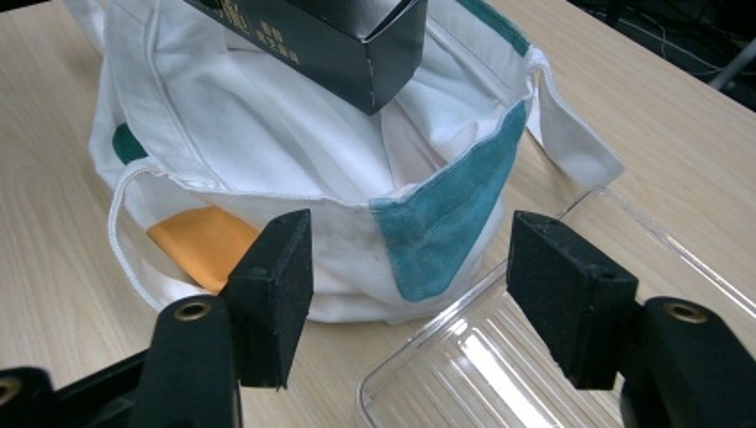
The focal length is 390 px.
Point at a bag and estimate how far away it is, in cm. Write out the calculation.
Pixel: (261, 147)
Edges: (93, 160), (616, 160)
Size in pixels = 616 - 93 = 523 px
Physical size: about 30.1 cm
Distance from the camera = focal length * physical size / size in pixels = 390 * 30.1 / 523 = 22.4 cm
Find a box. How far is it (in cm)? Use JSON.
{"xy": [348, 41], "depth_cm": 16.5}
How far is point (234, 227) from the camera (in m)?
0.220
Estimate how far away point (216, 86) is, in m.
0.299
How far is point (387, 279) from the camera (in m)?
0.167
